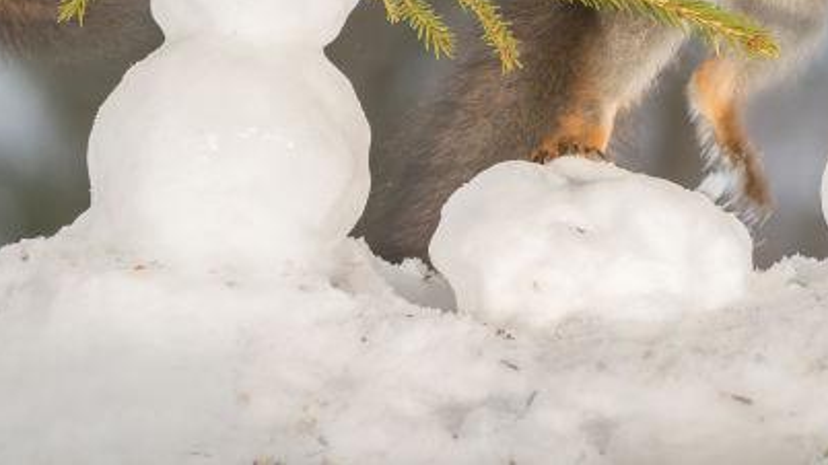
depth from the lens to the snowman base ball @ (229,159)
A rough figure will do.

96 centimeters

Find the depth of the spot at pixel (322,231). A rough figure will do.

97 centimeters

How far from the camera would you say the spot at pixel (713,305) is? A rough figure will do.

95 centimeters

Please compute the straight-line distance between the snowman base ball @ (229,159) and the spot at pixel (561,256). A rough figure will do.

11 centimeters

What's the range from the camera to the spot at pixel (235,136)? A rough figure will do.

96 centimeters

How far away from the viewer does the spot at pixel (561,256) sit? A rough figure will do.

94 centimeters

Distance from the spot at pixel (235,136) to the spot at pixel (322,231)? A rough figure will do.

4 centimeters

